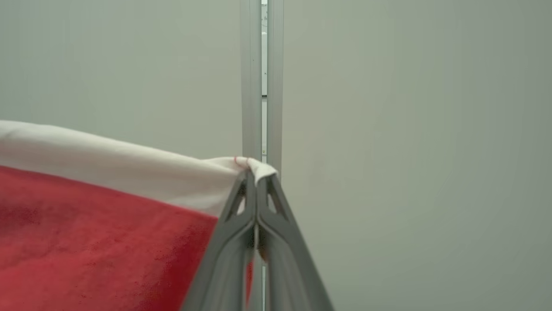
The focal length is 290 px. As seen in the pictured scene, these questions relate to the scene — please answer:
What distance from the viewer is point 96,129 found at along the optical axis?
0.563 m

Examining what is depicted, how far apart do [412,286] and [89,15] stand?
75.9cm

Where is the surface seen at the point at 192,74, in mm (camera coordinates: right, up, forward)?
(-148, 143, 500)

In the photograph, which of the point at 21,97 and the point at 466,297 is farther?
the point at 21,97

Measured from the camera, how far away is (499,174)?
0.428 metres

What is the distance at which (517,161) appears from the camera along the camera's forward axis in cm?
42.4

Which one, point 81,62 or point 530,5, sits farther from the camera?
point 81,62

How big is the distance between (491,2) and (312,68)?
0.249m

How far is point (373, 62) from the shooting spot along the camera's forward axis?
1.444 feet

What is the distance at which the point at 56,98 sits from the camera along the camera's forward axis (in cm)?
57.2

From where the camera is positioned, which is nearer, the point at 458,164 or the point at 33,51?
the point at 458,164

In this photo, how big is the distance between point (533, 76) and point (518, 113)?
0.051 metres

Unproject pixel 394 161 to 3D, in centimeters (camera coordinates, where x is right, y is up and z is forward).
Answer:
(17.7, -0.9, 45.5)

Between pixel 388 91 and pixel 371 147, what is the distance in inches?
3.36

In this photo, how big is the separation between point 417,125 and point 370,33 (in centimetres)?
15.0

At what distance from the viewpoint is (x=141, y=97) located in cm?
52.7

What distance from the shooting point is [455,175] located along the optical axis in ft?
1.441

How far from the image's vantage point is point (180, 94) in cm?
51.0

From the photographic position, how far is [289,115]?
47.9 cm

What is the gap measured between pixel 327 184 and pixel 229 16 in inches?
12.65

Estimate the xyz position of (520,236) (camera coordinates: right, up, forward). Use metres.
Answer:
(0.344, -0.115, 0.433)
